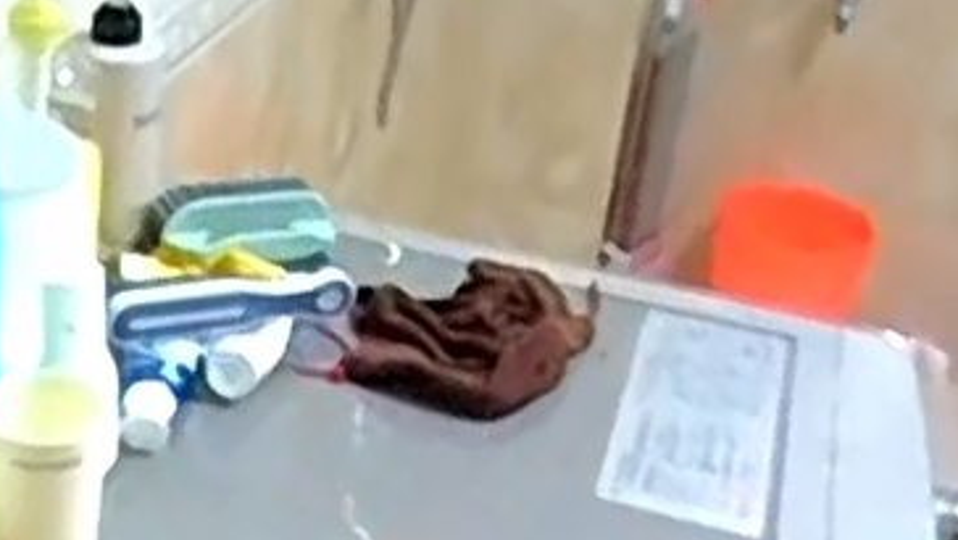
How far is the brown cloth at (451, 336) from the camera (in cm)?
115.5
